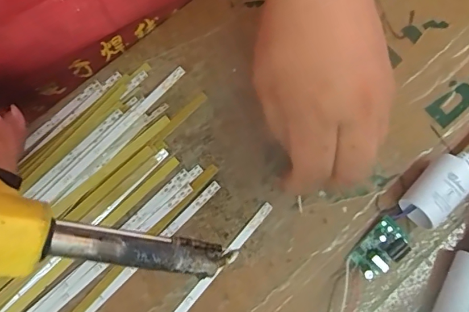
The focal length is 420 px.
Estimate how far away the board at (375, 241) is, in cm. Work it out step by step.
Edge pixels: (402, 218), (353, 268)
Real span ≈ 4.4 cm
Span in pixels = √((402 - 353)² + (268 - 218)²) = 70 px
Distance from the camera = focal length × real span / span in pixels = 420 × 4.4 / 70 = 26.4 cm
